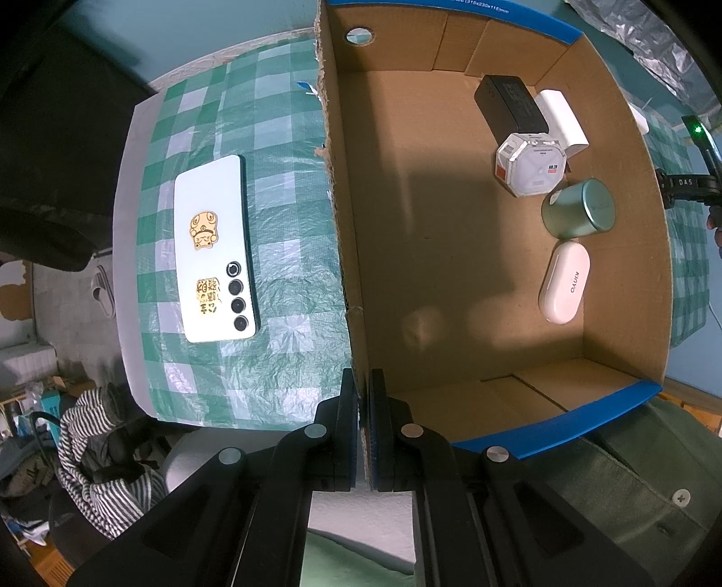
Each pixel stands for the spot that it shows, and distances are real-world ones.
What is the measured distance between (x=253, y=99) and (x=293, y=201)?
0.415 ft

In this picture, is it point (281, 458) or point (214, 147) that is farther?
point (214, 147)

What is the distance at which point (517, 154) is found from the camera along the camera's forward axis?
0.523 ft

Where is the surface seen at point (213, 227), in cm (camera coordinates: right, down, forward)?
(-12.4, -6.6, 20.7)

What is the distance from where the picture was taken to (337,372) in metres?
0.22

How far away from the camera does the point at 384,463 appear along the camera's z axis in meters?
0.07

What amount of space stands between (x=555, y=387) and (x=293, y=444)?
0.19 metres

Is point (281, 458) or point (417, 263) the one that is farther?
point (417, 263)

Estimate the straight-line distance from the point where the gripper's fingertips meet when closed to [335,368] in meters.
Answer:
0.09

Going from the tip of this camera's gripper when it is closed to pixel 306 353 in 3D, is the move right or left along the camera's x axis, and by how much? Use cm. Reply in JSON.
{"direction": "left", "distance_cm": 4.2}

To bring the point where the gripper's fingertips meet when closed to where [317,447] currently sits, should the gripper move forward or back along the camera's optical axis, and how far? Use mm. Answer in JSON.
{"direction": "back", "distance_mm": 58}

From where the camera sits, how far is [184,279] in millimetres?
211

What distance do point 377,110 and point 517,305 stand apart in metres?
0.21

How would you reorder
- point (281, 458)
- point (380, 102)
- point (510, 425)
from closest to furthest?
point (281, 458) → point (510, 425) → point (380, 102)

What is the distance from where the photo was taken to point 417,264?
20.8 cm

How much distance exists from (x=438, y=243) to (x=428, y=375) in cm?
10.5

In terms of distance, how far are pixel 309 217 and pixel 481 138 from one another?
170 millimetres

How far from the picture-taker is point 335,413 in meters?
0.09

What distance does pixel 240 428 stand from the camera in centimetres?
22.7

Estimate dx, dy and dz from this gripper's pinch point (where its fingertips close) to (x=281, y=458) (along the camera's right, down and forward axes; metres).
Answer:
(-0.021, 0.008, -0.065)

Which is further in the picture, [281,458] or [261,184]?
[261,184]

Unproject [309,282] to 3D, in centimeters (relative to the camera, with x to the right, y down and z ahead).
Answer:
(-3.9, -1.7, 21.4)

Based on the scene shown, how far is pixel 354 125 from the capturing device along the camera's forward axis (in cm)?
20.0

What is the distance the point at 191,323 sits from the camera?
21.4 cm

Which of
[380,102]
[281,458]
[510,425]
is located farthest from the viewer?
[380,102]

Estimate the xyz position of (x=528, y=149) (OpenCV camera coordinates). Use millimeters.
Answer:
(126, -115, 153)

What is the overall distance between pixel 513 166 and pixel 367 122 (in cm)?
12.5
